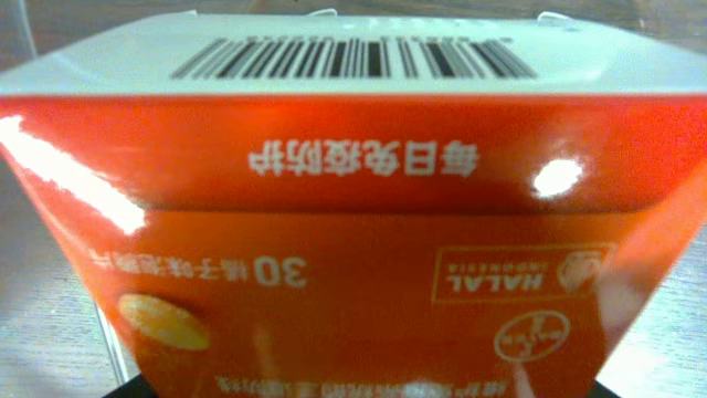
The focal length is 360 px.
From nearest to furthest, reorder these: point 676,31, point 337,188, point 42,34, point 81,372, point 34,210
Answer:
point 337,188
point 676,31
point 42,34
point 34,210
point 81,372

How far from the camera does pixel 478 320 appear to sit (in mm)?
51

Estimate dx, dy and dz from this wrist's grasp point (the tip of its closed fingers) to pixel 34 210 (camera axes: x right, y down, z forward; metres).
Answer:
(-0.135, -0.029, 0.058)

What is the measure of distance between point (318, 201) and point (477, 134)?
21mm

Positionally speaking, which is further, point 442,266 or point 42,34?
point 42,34

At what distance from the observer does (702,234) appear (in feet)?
0.375

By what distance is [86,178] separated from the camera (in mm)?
46

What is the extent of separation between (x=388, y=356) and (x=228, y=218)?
0.103ft

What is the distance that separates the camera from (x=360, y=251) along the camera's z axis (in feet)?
0.156

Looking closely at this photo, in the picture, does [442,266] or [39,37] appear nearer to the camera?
[442,266]

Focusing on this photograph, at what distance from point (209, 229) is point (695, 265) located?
152 millimetres

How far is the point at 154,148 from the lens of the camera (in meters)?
0.044

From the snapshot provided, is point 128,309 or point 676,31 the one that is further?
point 676,31

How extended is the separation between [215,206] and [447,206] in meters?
0.030

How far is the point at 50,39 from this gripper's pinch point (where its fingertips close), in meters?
0.141

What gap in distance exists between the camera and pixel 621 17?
0.095 m

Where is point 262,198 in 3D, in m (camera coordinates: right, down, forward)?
(-0.011, 0.000, 0.045)

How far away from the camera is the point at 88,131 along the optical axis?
0.144 ft

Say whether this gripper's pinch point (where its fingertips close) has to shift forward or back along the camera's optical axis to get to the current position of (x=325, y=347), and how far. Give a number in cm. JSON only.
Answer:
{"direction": "back", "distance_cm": 4.1}

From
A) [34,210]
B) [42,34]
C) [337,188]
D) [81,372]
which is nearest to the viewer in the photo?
[337,188]

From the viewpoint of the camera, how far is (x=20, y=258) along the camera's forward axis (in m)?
0.164

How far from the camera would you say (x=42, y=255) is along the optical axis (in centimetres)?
16.2

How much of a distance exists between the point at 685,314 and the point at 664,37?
0.313 feet

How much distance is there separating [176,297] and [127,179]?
0.060 feet

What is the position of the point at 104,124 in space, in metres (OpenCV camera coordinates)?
(-0.030, -0.009, 0.043)

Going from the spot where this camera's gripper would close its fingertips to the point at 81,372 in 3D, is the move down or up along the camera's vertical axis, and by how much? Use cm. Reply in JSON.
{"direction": "down", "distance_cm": 5.8}

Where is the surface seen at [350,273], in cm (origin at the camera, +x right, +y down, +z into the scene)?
(0.0, 1.0, 4.9)
